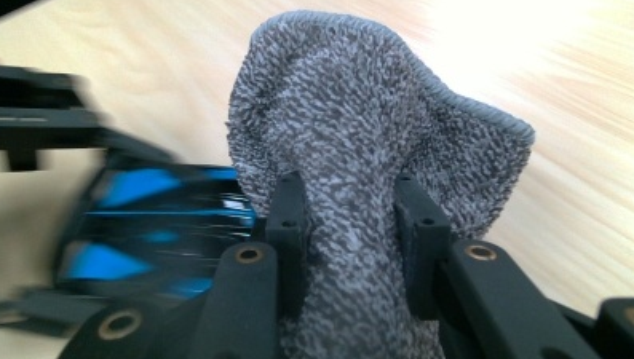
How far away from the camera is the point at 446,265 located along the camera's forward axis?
0.234ft

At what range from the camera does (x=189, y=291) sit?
112mm

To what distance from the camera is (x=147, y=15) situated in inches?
11.97

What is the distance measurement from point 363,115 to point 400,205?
1.07 inches

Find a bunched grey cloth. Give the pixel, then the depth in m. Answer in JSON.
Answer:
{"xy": [374, 131], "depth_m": 0.094}

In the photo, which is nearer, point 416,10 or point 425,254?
point 425,254

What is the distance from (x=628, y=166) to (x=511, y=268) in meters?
0.146

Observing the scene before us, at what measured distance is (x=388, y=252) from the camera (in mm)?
80

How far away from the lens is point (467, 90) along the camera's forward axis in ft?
0.657

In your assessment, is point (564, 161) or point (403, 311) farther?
point (564, 161)

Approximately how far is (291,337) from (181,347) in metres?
0.023

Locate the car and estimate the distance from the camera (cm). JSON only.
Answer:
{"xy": [142, 219], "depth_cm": 14.5}

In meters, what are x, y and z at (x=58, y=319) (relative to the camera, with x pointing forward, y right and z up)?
(0.123, -0.094, -0.051)

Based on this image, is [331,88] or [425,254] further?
[331,88]

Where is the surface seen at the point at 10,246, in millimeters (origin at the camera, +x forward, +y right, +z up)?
(183, -165, -36)

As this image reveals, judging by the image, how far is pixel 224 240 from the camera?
0.404 feet

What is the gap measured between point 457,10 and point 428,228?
22.7cm

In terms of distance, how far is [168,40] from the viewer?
0.275 metres

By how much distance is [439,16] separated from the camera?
0.242 m
